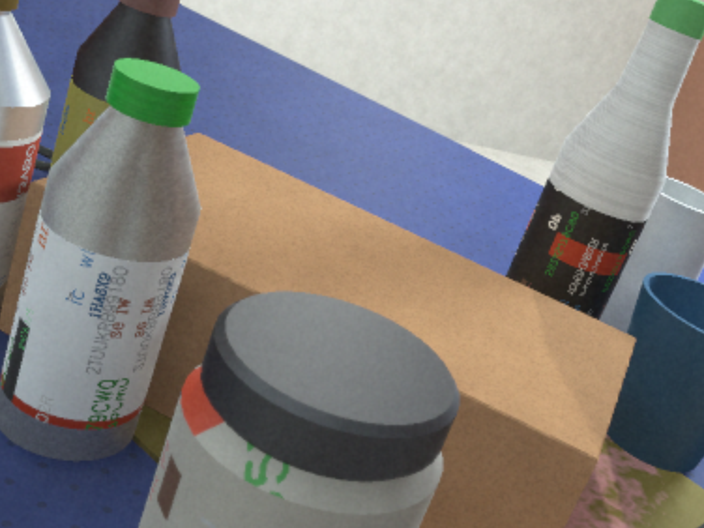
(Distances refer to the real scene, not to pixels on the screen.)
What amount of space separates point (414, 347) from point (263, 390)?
0.165 feet

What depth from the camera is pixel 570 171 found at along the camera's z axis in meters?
0.55

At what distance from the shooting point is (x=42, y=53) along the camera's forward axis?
852mm

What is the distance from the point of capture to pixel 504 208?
0.90 meters

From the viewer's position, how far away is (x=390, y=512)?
0.22 metres

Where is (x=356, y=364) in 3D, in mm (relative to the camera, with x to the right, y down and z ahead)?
(1, 23, 232)

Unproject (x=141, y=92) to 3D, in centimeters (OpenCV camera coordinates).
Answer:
(-7.1, -5.8, 36.0)

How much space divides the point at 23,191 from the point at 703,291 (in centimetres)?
37.1

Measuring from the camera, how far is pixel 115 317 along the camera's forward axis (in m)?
0.38

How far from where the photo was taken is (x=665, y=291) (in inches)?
22.91

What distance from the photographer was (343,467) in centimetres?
21.3

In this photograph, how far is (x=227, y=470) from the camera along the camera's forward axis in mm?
217
